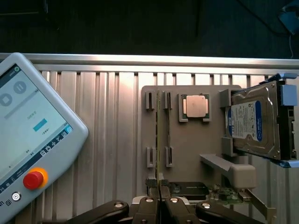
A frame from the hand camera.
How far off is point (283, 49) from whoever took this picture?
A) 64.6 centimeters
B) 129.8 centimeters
B) 129.8 centimeters
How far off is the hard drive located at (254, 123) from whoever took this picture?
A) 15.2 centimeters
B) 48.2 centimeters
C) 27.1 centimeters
C) 27.1 centimeters
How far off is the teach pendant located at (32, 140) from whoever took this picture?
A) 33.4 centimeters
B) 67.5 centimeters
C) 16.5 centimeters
A) 33.4 centimeters
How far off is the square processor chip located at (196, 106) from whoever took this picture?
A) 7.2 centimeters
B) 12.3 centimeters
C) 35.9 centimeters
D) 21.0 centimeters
C) 35.9 centimeters
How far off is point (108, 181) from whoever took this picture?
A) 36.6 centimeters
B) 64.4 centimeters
A) 36.6 centimeters
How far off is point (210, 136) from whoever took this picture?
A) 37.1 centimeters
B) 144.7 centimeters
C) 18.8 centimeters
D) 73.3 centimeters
A) 37.1 centimeters
